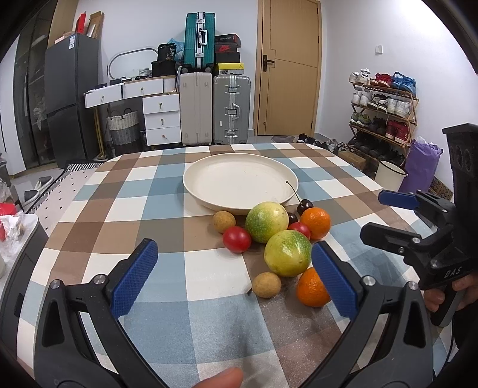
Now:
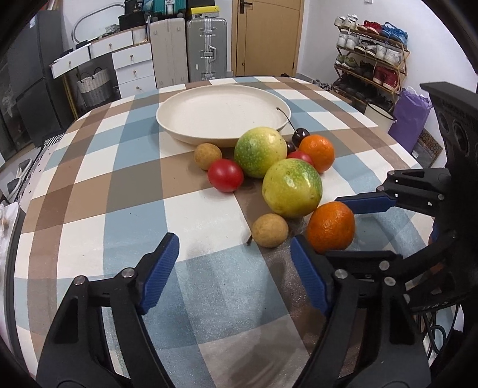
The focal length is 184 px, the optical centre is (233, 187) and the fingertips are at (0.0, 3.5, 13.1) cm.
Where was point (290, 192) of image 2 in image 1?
[283, 257]
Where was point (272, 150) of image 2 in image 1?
[275, 222]
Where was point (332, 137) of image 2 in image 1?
[334, 205]
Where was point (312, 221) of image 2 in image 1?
[300, 280]
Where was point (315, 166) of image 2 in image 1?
[311, 235]
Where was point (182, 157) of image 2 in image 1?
[202, 219]
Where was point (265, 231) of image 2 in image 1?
[262, 285]
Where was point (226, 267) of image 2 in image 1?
[228, 310]
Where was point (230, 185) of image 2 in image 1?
[239, 248]
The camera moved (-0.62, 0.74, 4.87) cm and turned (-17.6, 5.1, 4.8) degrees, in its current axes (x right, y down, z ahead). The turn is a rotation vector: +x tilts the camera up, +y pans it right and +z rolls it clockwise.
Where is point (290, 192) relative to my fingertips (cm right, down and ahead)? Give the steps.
In image 1: (283, 257)
Lens distortion: too large to triangulate
Depth by eye ≈ 14.4 cm
Right of the camera = (x − centre x) × depth ÷ focal length = (290 − 233) × 14.4 ÷ 184 = 4.5 cm
Down from the camera = (y − centre y) × depth ÷ focal length = (192 − 187) × 14.4 ÷ 184 = 0.4 cm
Offset = (right, down, depth) − fingertips = (4.5, 0.4, 14.4) − (0.0, 3.5, 13.1) = (4.5, -3.1, 1.3) cm
Between the fingers? no
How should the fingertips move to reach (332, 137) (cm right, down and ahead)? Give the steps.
In image 1: (334, 205)
Lens distortion: large, but it has little effect on this depth
Corrected for the turn = (334, 205) rotated by (17.6, -5.1, -4.8) degrees = (314, 141)
Parallax in x = 314 − 332 = -18 px
Pixels from centre = 314 − 233 = 81 px
Depth = (focal length × move right − pixels from centre × move ahead) ÷ parallax = (184 × (-0.62) − 81 × 4.87) ÷ (-18) = (-114.08 − 394.47) ÷ (-18) = -508.55 ÷ (-18) = 28.3 cm
Right of the camera ≈ 17.3 cm
Down from the camera ≈ -8.8 cm
Offset = (right, down, depth) − fingertips = (17.3, -8.8, 28.3) − (0.0, 3.5, 13.1) = (17.3, -12.3, 15.2) cm
Between the fingers? no
